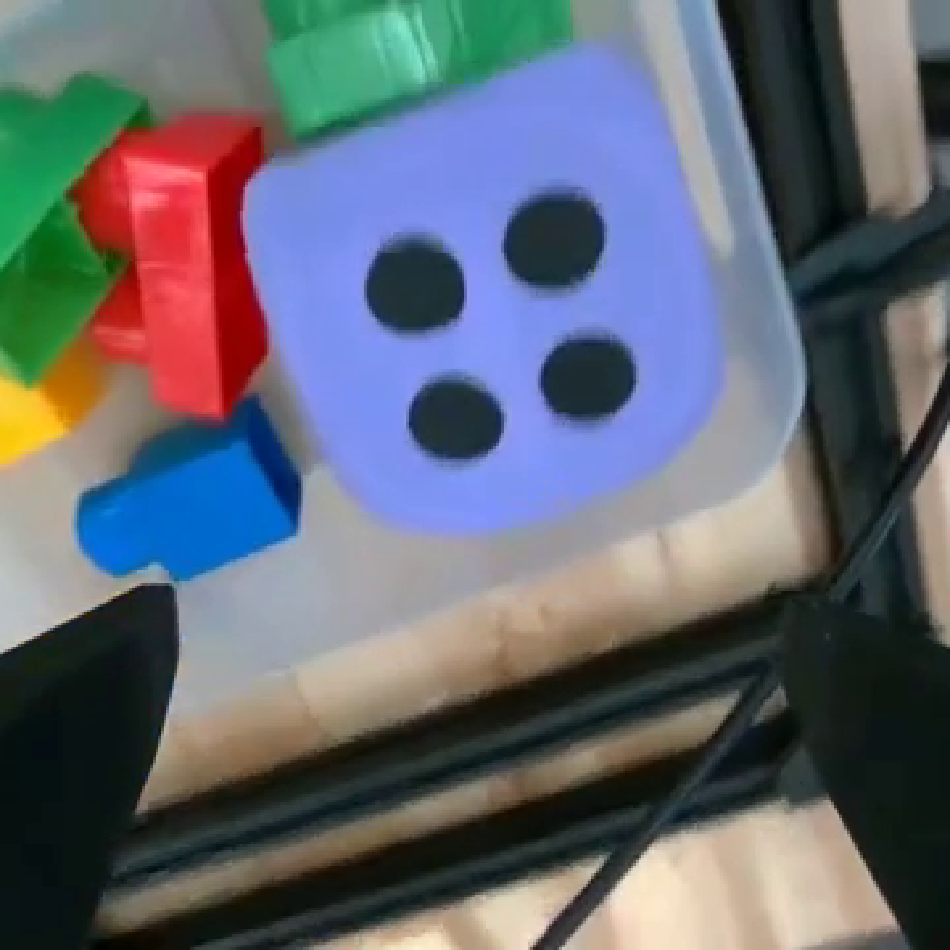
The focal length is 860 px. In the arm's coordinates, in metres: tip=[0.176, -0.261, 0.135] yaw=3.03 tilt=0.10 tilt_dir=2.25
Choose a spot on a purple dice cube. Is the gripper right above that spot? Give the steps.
Purple dice cube: at (494, 291)
Where the gripper would land: (438, 451)
Gap right in the image ≈ 0.009 m
Gap up in the image ≈ 0.030 m
Image right, in the arm's axes = (cos(yaw), sin(yaw)) = (cos(3.03), sin(3.03)) = (-0.994, 0.111)
Image up, in the arm's axes = (-sin(yaw), cos(yaw)) = (-0.111, -0.994)
Move = gap right × image right + gap up × image up = 0.009 × (-0.994, 0.111) + 0.030 × (-0.111, -0.994) = (-0.012, -0.029) m
New position = tip + move = (0.176, -0.261) + (-0.012, -0.029) = (0.164, -0.290) m
Length of the move = √((-0.012)² + (-0.029)²) = 0.031 m
Lined up (within 0.02 m)? 0.031 ≥ 0.02, so no
